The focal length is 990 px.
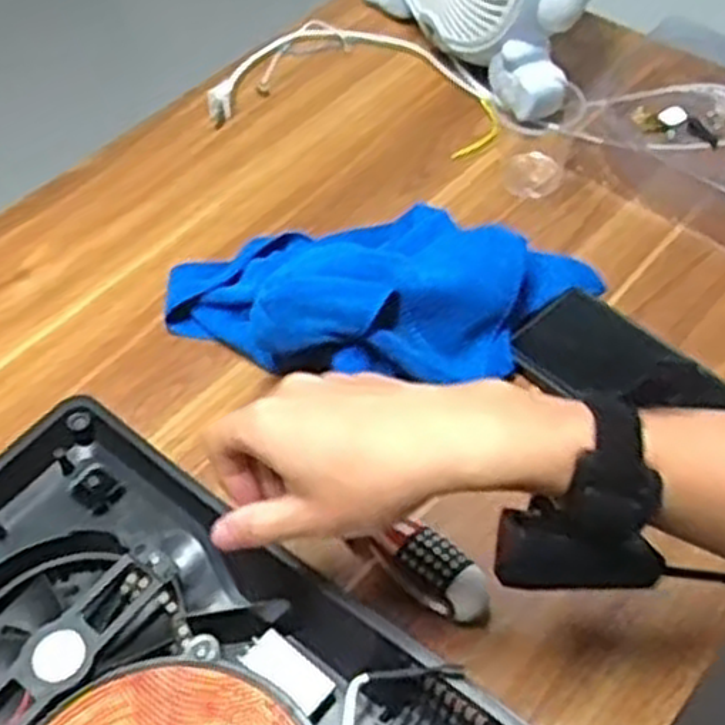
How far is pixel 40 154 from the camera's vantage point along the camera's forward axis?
2.38 metres

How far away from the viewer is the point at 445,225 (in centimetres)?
65.5

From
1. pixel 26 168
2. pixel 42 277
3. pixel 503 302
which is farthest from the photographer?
pixel 26 168

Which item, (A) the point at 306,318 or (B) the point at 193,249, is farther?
(B) the point at 193,249

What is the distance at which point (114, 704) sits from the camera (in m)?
0.48

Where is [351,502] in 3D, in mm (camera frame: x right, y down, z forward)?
(-5, 58, 420)

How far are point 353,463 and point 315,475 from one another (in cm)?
1.9

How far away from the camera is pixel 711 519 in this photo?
0.40m

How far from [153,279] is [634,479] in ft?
1.43

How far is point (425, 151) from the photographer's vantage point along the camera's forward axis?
794 millimetres

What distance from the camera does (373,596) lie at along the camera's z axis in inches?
21.37

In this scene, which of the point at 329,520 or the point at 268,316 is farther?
the point at 268,316

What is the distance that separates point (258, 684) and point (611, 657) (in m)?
0.18

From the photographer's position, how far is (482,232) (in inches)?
25.38

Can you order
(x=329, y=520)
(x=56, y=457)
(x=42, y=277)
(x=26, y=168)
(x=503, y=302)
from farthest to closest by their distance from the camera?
(x=26, y=168)
(x=42, y=277)
(x=503, y=302)
(x=56, y=457)
(x=329, y=520)

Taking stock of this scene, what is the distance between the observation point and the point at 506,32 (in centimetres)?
78.2

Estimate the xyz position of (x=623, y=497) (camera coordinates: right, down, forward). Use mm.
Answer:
(104, 54, 397)

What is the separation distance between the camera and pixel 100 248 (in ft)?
2.46

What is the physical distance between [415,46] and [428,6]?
0.169 ft

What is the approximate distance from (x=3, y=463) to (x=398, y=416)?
0.27 m

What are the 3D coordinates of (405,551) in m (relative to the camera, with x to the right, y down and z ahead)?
(0.023, 0.102, 0.543)

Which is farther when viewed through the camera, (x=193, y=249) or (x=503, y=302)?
(x=193, y=249)

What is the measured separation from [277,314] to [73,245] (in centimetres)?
23.3
